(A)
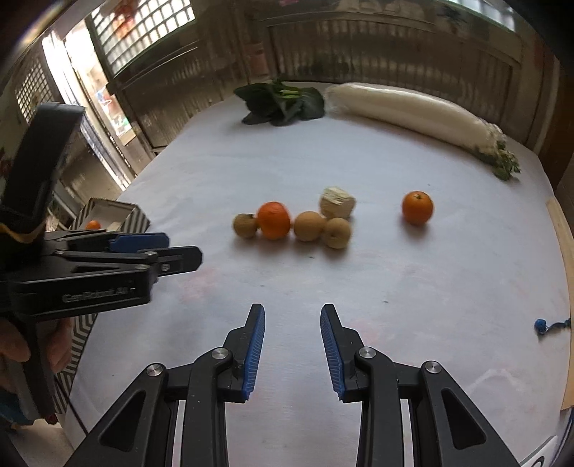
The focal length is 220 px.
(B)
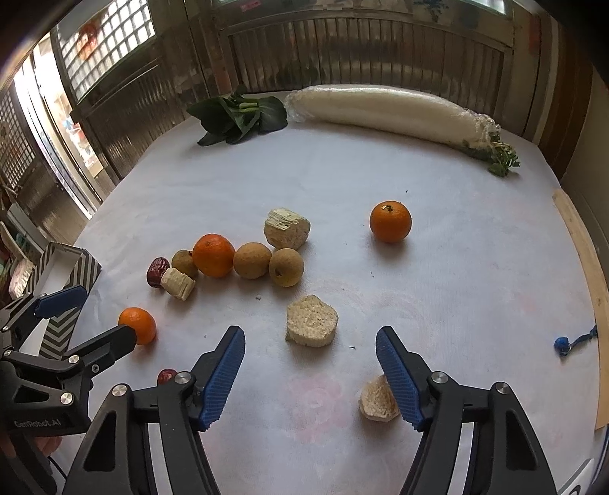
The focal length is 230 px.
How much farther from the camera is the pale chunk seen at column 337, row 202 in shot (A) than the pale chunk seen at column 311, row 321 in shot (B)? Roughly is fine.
50 mm
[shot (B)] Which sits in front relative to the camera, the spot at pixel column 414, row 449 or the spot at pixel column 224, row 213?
the spot at pixel column 414, row 449
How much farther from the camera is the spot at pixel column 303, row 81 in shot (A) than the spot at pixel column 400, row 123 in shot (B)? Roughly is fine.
212 mm
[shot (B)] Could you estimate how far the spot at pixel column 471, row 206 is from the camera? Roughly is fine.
188 mm
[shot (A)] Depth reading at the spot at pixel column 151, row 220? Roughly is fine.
263 mm
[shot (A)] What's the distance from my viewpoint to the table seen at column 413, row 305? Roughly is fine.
152 mm
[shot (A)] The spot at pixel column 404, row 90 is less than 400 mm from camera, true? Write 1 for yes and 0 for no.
1
